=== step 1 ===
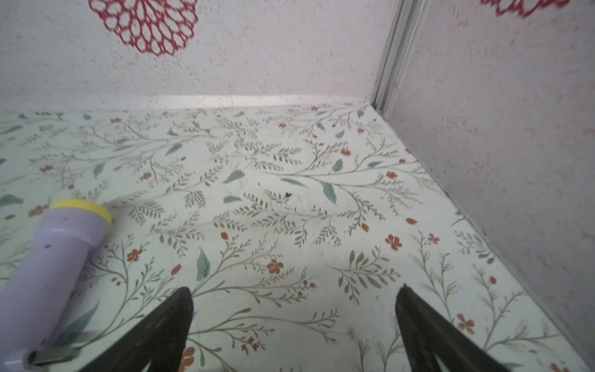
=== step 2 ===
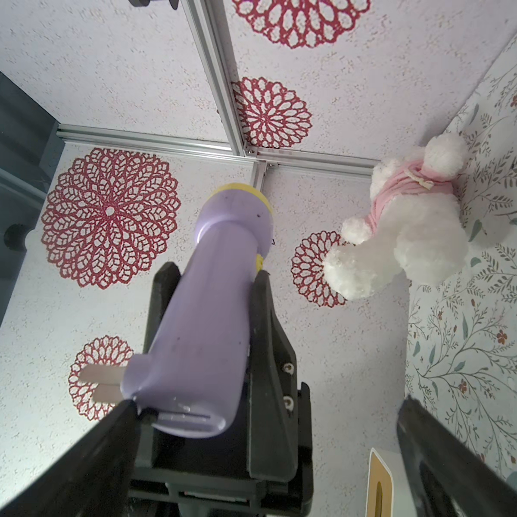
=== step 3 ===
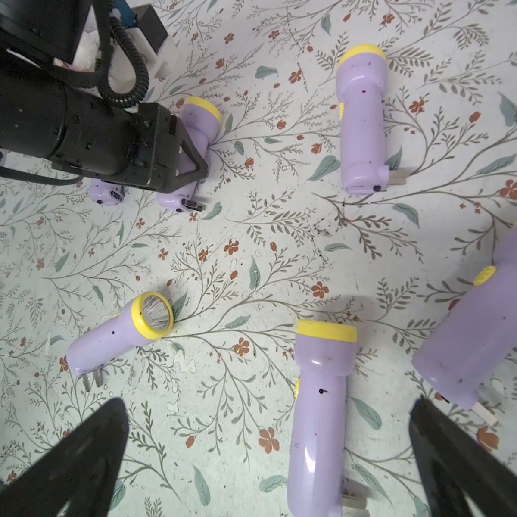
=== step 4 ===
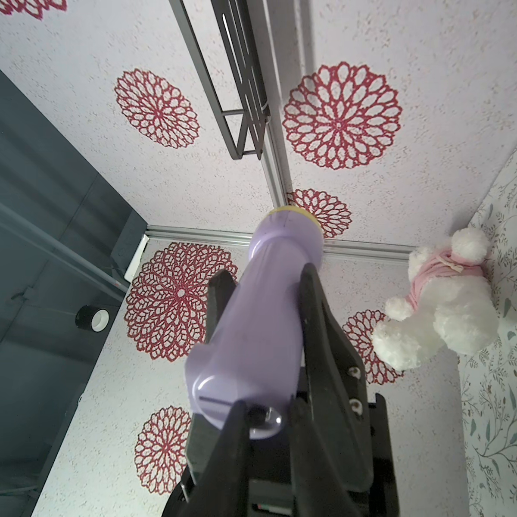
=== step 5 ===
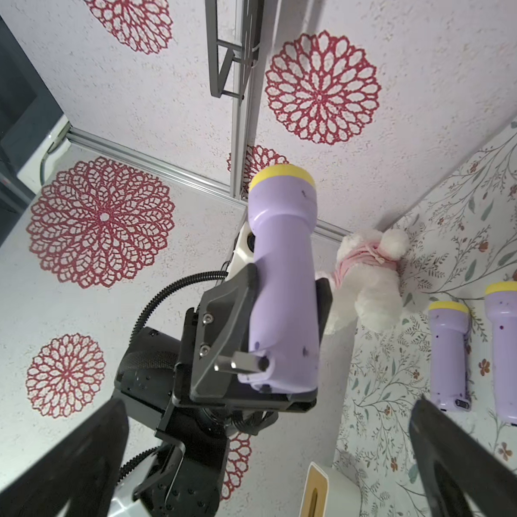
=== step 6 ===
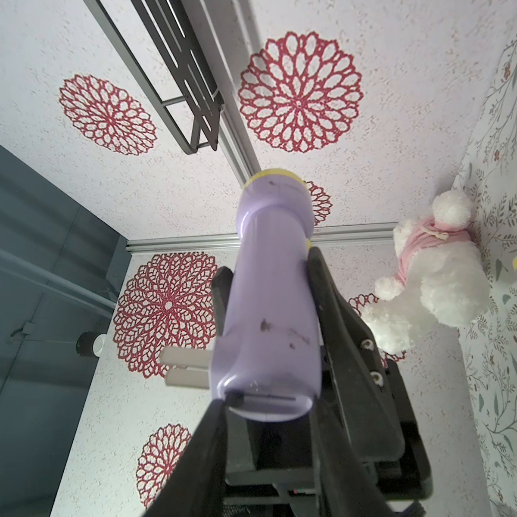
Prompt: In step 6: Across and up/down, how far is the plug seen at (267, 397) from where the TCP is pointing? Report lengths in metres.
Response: Left 0.001 m; up 0.013 m.

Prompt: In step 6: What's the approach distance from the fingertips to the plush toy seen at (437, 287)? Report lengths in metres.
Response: 0.240 m.

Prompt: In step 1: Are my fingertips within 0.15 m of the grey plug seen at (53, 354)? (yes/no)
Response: No.

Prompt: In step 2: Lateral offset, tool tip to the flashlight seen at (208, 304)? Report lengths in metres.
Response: Left 0.024 m.

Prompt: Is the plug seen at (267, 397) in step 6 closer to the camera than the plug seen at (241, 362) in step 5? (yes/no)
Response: Yes.

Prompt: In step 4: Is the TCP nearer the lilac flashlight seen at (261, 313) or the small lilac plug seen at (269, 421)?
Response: The small lilac plug.

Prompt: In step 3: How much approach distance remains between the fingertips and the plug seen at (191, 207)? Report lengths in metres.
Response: 0.257 m.

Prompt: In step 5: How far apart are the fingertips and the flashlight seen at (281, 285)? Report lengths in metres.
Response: 0.063 m.

